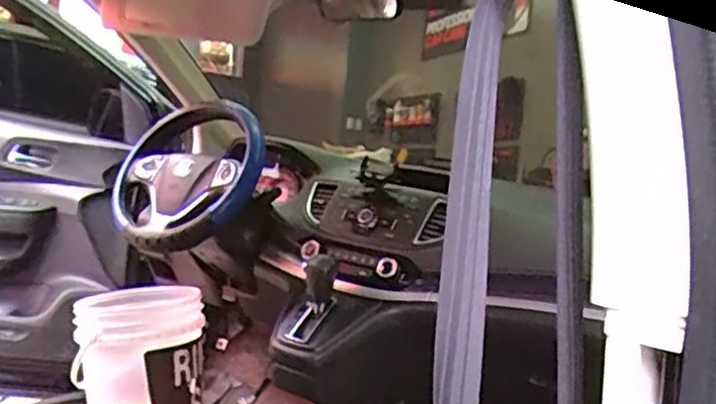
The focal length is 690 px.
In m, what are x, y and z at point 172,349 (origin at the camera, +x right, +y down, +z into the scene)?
(-0.433, 0.343, 1.611)

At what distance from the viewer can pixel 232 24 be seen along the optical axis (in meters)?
1.399

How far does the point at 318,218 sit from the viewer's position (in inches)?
59.43

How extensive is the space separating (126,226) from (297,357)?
1.581 feet

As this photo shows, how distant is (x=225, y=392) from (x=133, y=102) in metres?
0.894

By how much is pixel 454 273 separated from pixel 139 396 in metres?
1.426

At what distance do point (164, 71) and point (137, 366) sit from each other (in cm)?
69.5

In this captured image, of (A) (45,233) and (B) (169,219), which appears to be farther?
(A) (45,233)

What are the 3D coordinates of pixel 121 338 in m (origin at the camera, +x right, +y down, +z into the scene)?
(-0.537, 0.308, 1.564)

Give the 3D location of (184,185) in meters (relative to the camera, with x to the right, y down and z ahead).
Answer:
(-0.376, -0.035, 1.495)

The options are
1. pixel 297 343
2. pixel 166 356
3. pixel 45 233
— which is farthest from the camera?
pixel 45 233

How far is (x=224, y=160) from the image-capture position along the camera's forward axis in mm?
1478

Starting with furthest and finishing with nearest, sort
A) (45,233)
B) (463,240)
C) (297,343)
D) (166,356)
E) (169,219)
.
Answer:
(45,233) > (166,356) > (169,219) > (297,343) > (463,240)

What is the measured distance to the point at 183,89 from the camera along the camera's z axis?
1.697 m

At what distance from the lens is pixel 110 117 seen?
6.683 ft

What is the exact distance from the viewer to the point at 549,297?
120.9 centimetres

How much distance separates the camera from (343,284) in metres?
1.387

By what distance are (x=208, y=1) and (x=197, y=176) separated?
368 mm

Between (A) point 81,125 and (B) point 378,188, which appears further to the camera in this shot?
(A) point 81,125

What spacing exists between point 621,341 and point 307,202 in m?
1.334

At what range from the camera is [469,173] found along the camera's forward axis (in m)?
0.379

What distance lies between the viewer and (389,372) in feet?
4.256

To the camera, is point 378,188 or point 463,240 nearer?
point 463,240
